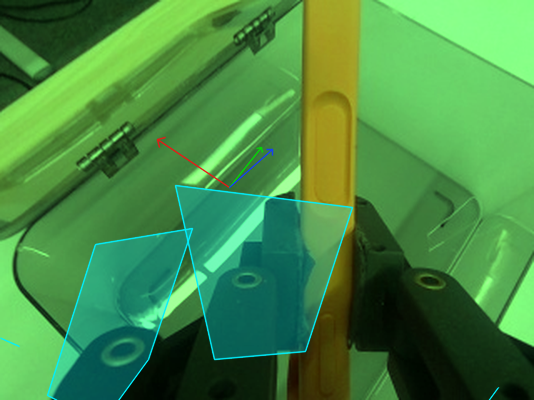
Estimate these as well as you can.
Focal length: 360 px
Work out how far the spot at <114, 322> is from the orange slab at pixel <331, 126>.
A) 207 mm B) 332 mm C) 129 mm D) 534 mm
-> A
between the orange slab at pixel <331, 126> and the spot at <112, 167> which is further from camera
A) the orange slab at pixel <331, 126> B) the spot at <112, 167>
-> B
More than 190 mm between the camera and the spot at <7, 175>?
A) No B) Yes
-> B
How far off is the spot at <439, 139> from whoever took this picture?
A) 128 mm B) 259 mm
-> B
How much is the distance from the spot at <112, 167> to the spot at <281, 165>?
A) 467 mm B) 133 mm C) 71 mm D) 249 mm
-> B
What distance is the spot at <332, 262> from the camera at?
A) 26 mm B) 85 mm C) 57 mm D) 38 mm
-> B
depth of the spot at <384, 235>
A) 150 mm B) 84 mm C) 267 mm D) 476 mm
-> B
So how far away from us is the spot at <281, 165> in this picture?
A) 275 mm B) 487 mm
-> A
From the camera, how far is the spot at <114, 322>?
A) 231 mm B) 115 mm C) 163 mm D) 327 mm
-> A
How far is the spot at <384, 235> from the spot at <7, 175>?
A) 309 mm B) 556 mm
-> A
